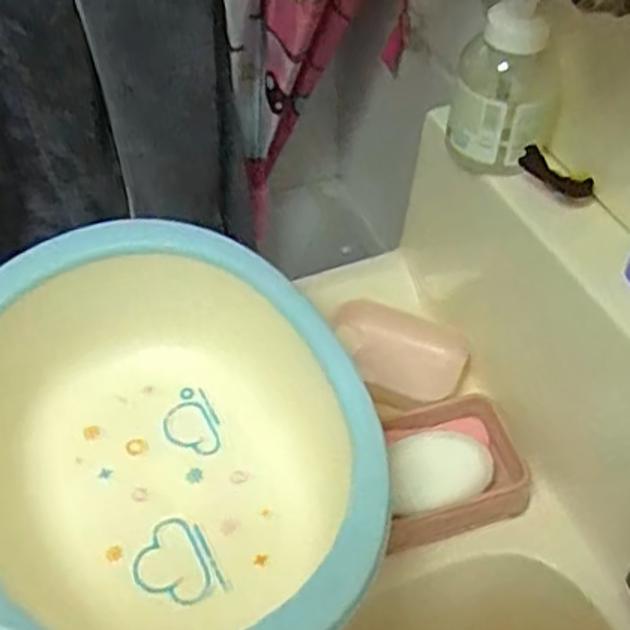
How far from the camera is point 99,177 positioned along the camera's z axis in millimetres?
886

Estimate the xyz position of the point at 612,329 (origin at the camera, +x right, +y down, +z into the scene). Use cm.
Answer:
(23.1, 1.1, 66.2)

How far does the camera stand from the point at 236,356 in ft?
2.091

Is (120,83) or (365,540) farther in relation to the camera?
(120,83)

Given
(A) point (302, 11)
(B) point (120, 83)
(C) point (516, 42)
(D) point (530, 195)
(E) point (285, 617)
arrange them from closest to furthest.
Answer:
(E) point (285, 617)
(C) point (516, 42)
(D) point (530, 195)
(A) point (302, 11)
(B) point (120, 83)

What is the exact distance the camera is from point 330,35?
836mm

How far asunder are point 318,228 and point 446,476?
0.556 meters

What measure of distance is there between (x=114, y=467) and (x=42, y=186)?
1.211 feet

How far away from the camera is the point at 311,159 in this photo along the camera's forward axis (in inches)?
43.44

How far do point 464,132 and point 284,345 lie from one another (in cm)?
19.4

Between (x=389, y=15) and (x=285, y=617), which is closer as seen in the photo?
(x=285, y=617)

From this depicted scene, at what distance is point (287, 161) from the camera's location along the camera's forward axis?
1.117m

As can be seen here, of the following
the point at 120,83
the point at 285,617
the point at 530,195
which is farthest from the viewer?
the point at 120,83

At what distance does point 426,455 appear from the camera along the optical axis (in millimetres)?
594

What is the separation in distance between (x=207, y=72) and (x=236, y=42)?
0.138 feet

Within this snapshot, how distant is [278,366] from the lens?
622 mm

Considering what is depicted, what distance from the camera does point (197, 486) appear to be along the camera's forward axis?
2.024ft

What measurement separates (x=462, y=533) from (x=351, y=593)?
0.481 feet

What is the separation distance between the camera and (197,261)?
611mm

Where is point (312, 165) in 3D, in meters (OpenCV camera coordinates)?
(-0.003, -0.191, 1.110)

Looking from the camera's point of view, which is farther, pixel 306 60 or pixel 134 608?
pixel 306 60

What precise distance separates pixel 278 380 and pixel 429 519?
0.142 m

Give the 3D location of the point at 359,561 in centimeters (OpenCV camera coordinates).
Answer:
(2.4, 13.3, 47.9)
